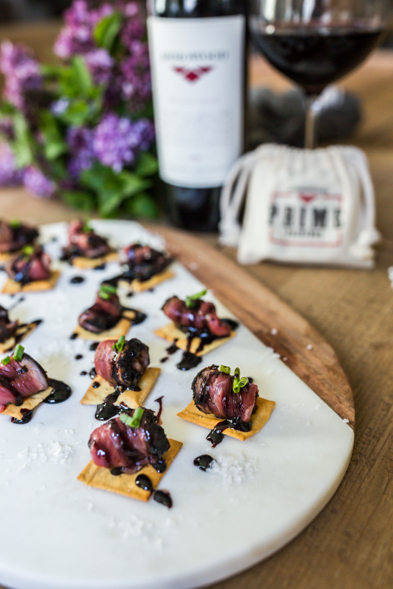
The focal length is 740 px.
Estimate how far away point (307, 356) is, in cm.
45.1
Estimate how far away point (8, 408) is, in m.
0.42
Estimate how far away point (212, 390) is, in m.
0.40
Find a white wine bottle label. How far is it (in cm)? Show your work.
Location: (197, 97)
Opposite edges: (197, 18), (198, 186)
Size in the image = √((198 − 197)² + (186 − 18)²) = 168 px
Real size ≈ 12.3 cm
Depth = focal length × real size ÷ size in the image = 740 × 12.3 ÷ 168 = 54.2 cm
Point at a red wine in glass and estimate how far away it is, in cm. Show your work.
Location: (315, 51)
Opposite edges: (261, 52), (373, 48)
Size in the image = √((373 − 261)² + (52 − 48)²) = 112 px
Real size ≈ 7.7 cm
Depth = focal length × real size ÷ size in the image = 740 × 7.7 ÷ 112 = 50.9 cm
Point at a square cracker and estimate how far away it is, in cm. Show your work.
Location: (126, 480)
Opposite edges: (78, 480), (169, 466)
Size in the image = √((169 − 78)² + (480 − 466)²) = 92 px
Real size ≈ 4.6 cm
Depth = focal length × real size ÷ size in the image = 740 × 4.6 ÷ 92 = 37.0 cm
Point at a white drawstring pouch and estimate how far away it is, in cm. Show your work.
Location: (300, 206)
Opposite edges: (220, 201), (374, 211)
Size in the image = √((374 − 220)² + (211 − 201)²) = 154 px
Real size ≈ 11.2 cm
Depth = focal length × real size ÷ size in the image = 740 × 11.2 ÷ 154 = 53.8 cm
